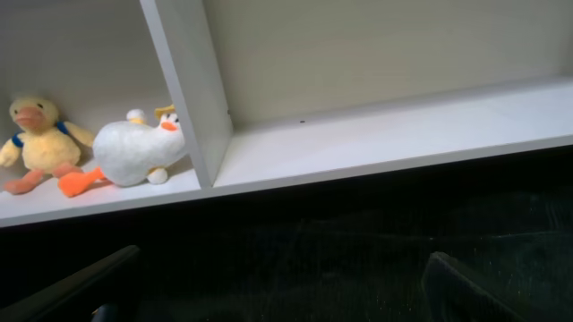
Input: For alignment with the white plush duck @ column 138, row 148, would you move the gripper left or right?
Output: Left.
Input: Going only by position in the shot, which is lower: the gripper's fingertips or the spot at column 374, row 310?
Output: The spot at column 374, row 310.
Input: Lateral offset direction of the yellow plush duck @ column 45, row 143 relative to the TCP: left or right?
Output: Left.
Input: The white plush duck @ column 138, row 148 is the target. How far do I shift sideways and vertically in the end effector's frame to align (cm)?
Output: 16.7 cm left, 6.5 cm down.
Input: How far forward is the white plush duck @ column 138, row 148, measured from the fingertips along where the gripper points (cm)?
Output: Approximately 21.7 cm.
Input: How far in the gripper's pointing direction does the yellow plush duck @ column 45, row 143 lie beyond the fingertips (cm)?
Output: Approximately 27.5 cm.
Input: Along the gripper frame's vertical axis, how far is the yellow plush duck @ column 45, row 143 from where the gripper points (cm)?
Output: 8.6 cm down.
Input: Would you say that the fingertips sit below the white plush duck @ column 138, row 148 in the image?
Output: Yes.
